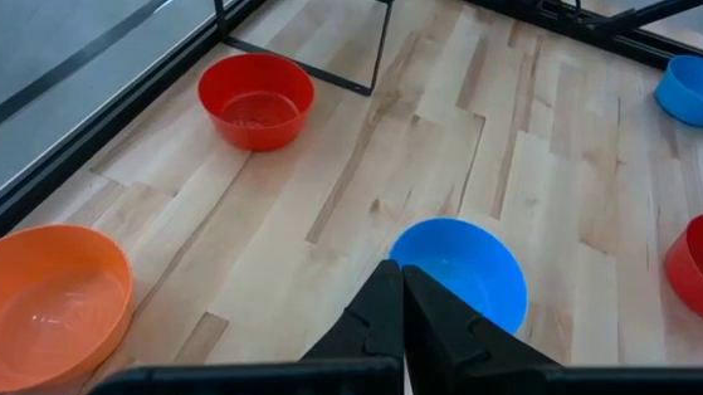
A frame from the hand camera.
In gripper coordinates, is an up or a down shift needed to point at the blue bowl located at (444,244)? down
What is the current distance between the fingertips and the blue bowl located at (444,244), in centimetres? approx. 27.5 centimetres
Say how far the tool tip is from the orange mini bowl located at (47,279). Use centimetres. approx. 33.9 centimetres
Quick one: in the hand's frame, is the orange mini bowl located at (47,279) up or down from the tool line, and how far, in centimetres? down: 10.5 centimetres
